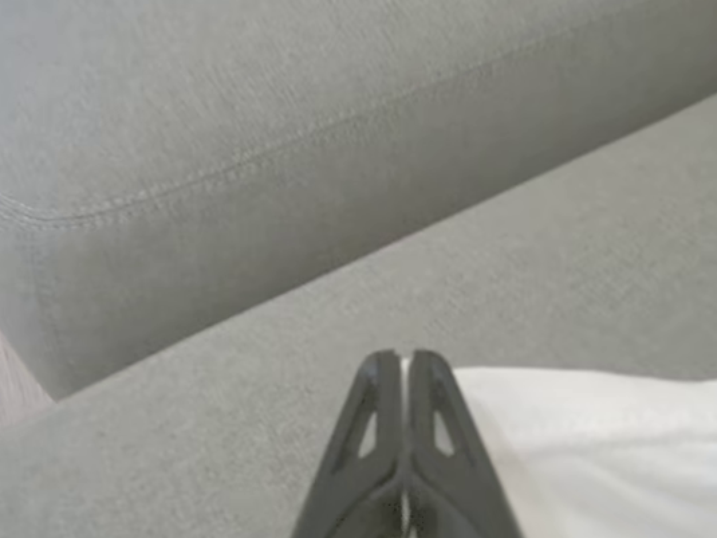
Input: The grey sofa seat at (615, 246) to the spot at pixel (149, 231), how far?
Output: Around 9.1 inches.
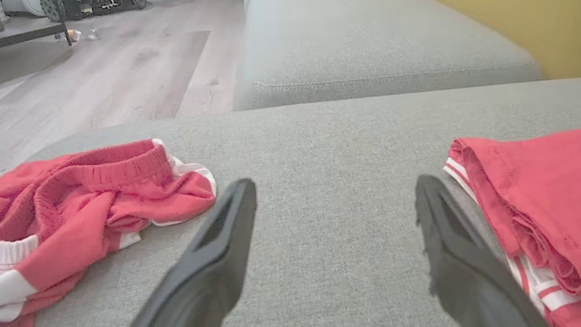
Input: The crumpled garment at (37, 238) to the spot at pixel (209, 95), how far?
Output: Around 52.6 inches.
